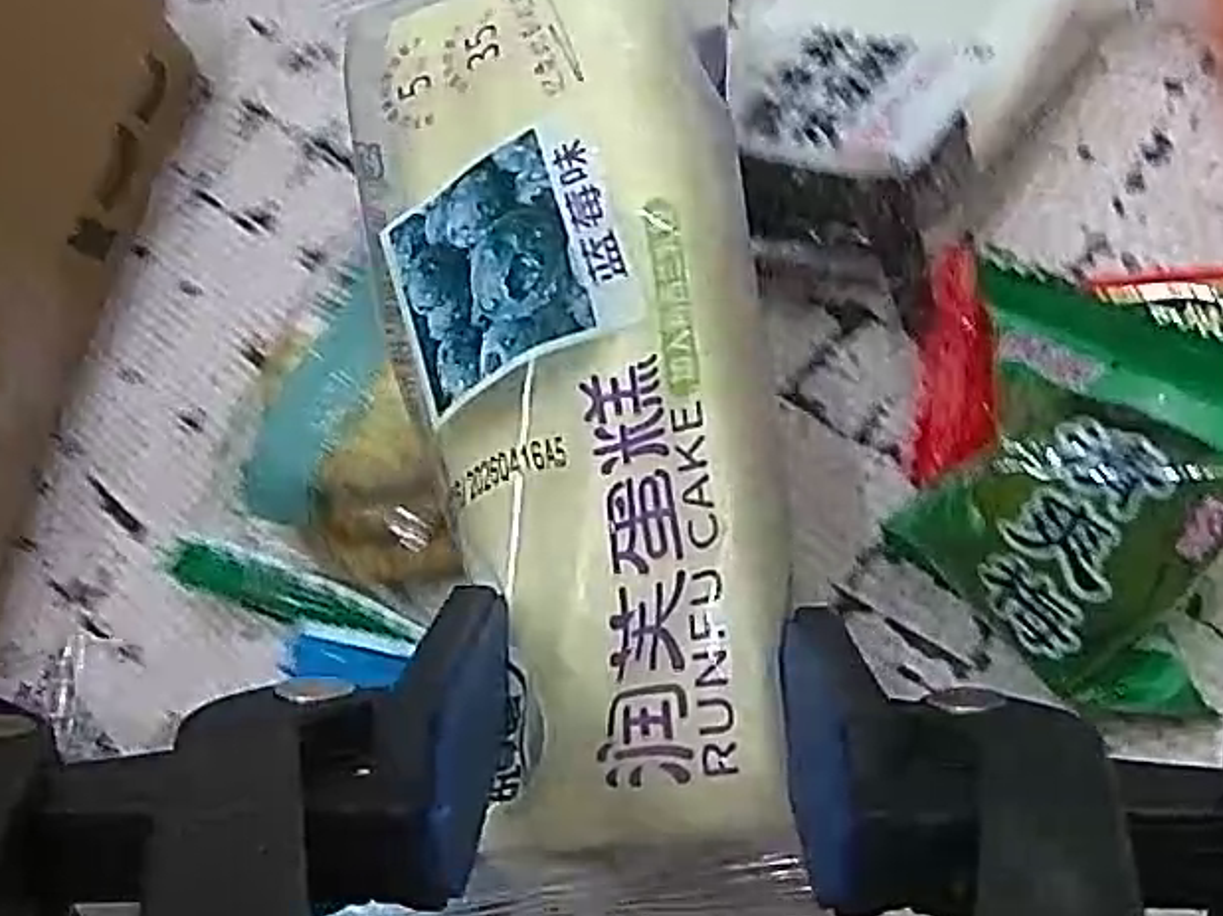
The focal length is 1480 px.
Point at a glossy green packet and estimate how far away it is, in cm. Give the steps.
Position in the image: (1150, 438)
Opposite edges: (1035, 674), (1192, 334)
Apparent size = √((1192 - 1035)² + (674 - 334)²) = 374 px
Actual size ≈ 4.2 cm
Depth = focal length × actual size / apparent size = 1480 × 4.2 / 374 = 16.6 cm
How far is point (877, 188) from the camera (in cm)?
20.5
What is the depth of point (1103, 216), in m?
0.220
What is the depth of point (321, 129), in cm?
29.6
